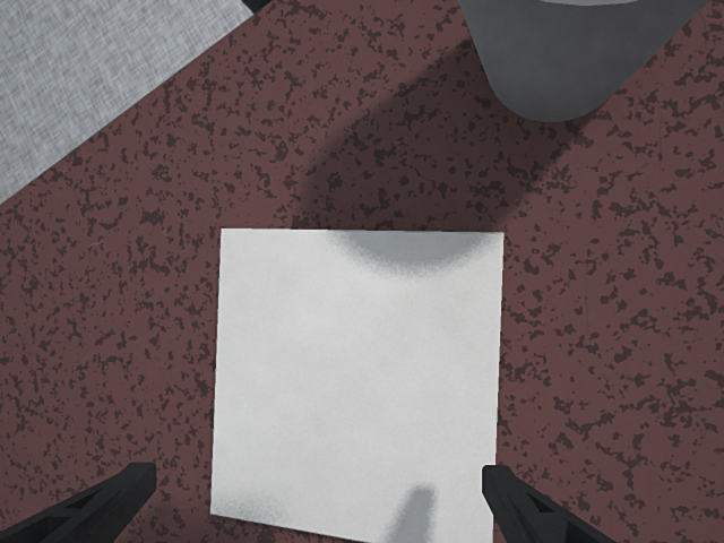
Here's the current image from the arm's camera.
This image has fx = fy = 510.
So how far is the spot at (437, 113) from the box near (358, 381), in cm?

11.4

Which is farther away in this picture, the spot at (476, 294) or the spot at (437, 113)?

spot at (437, 113)

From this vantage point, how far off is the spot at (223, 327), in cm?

20.9

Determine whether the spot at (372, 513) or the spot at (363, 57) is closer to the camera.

spot at (372, 513)

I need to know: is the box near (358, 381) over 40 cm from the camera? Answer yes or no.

no

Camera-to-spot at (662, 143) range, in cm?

18.9

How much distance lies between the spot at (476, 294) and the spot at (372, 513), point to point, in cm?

9.1

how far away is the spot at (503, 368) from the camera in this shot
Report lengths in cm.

20.4

